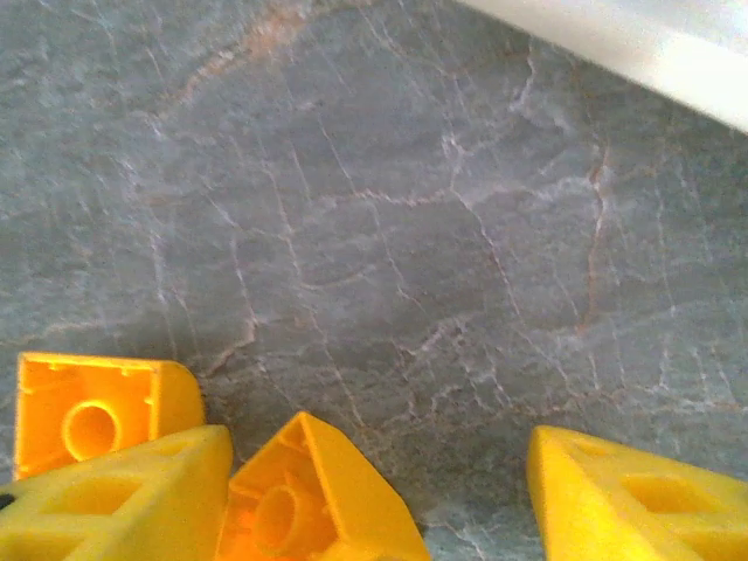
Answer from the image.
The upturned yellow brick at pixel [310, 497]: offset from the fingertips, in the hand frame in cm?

Travel 1.4 centimetres left, 0.6 centimetres down and 0.7 centimetres back.

